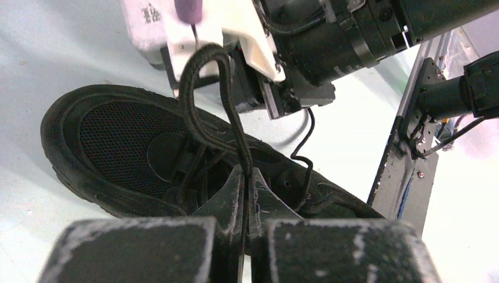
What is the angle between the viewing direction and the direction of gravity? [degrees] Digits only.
30
